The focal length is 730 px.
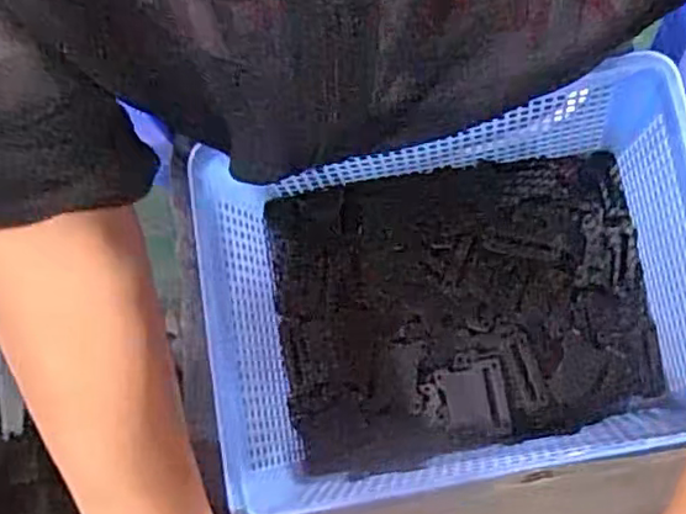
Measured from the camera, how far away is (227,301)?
467 millimetres

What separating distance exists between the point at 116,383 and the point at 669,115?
1.121ft

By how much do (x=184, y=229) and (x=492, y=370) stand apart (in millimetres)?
255

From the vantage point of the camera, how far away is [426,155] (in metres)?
0.502

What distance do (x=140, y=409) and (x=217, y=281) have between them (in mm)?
133

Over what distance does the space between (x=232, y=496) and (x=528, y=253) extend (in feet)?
0.794

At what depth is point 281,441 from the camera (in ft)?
1.596

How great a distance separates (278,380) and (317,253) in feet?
0.298

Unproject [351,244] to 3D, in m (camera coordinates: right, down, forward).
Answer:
(0.007, -0.008, 0.516)

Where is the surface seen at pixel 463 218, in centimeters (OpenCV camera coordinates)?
(8.4, -2.6, 50.2)

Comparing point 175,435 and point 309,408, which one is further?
point 309,408

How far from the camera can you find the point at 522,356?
472mm

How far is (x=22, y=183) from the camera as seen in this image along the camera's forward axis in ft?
1.138

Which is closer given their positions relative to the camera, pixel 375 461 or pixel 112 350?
pixel 112 350

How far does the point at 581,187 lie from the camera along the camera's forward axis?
50.3cm

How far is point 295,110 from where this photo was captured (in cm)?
34.5

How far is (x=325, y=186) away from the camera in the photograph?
525mm

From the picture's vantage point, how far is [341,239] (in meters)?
0.518

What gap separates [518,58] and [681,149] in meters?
0.181

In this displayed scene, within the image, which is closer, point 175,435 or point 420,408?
point 175,435

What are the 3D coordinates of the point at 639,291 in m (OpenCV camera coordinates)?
(0.206, 0.024, 0.486)
